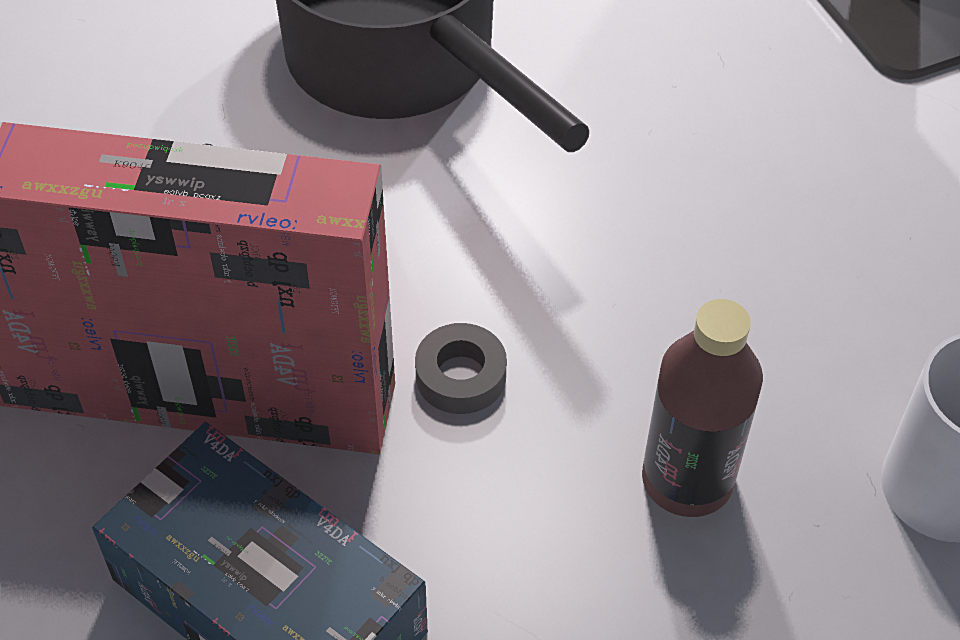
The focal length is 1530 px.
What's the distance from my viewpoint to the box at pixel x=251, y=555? around 86.9 cm
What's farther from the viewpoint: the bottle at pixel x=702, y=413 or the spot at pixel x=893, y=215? the spot at pixel x=893, y=215
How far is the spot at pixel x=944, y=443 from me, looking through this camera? around 88.4 cm
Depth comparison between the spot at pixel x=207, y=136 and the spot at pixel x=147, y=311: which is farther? the spot at pixel x=207, y=136
